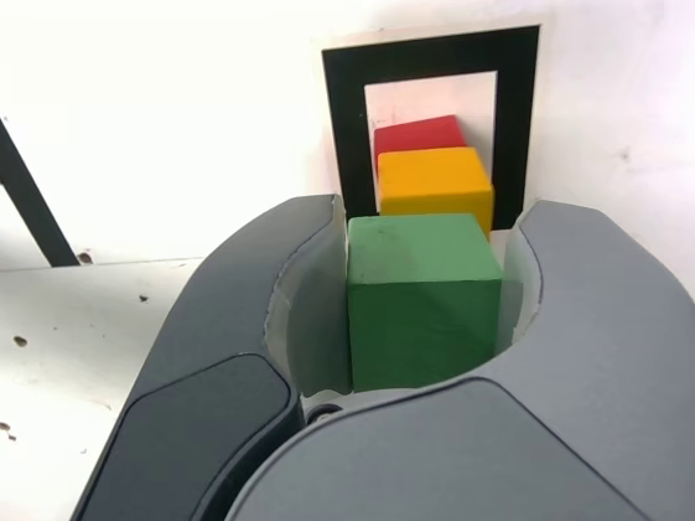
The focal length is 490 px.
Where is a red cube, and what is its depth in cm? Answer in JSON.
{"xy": [418, 135], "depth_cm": 22.9}
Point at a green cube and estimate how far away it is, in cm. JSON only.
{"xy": [423, 299], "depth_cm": 11.9}
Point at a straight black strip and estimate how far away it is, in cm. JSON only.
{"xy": [0, 150], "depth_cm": 25.7}
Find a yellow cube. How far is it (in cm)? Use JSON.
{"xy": [436, 186], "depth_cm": 18.0}
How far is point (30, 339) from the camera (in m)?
0.340
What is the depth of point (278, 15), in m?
0.214
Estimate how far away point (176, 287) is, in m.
0.306
